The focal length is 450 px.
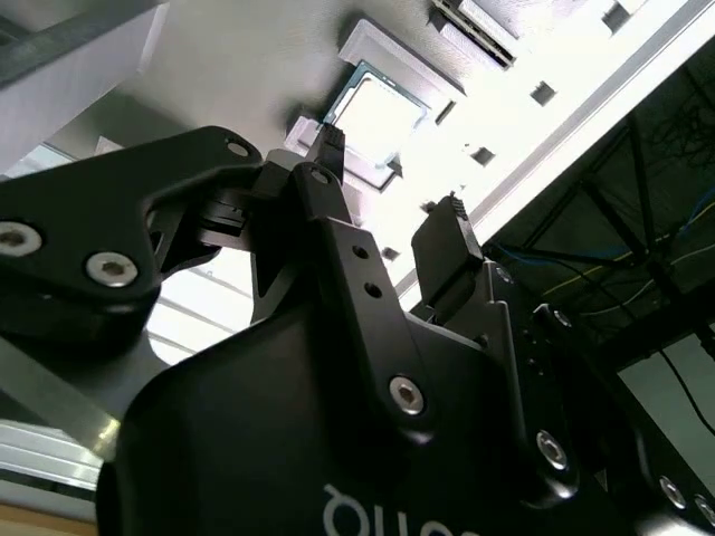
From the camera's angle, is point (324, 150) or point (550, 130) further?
point (550, 130)

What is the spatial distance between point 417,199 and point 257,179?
0.148 meters

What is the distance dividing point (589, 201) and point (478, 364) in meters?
1.267

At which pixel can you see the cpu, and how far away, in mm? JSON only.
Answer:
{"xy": [374, 117], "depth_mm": 197}

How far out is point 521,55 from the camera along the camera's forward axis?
17.0 centimetres

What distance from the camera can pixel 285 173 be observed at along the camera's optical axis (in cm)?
12.0

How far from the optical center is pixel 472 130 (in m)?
0.222

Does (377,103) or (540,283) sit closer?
(377,103)

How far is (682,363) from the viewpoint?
1057 millimetres

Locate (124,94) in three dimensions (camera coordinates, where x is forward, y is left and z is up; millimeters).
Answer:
(203, 107, 80)

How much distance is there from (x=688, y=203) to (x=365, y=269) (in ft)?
4.856

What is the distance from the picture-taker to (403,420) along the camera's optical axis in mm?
64

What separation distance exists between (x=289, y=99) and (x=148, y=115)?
0.226 feet

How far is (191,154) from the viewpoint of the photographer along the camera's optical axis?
0.098 metres

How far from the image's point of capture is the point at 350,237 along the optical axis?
96mm

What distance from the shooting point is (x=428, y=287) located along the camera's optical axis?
0.147 meters

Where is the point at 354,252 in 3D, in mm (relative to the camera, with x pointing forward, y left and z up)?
(94, 0, 3)

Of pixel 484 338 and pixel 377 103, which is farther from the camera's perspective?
pixel 377 103
